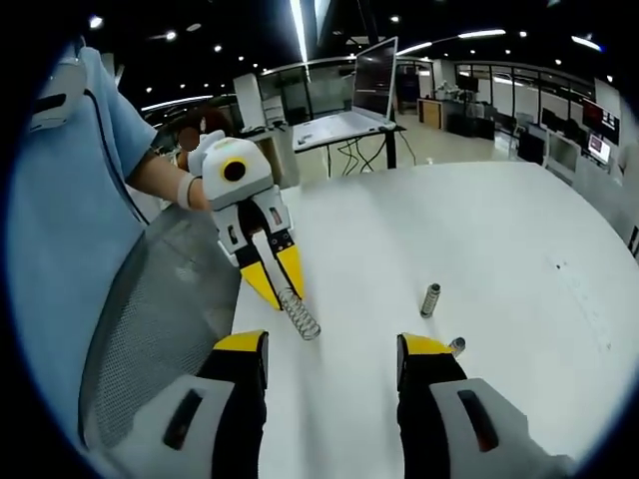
Along the camera's viewing axis, the held spring @ column 301, row 314 is one hundred fifty-nine millimetres out.
The camera is separated from the point at column 464, row 96 by three thousand one hundred forty-six millimetres.
From the camera's viewpoint, the closer of the point at column 158, row 286 and the point at column 505, row 259 is the point at column 158, row 286.
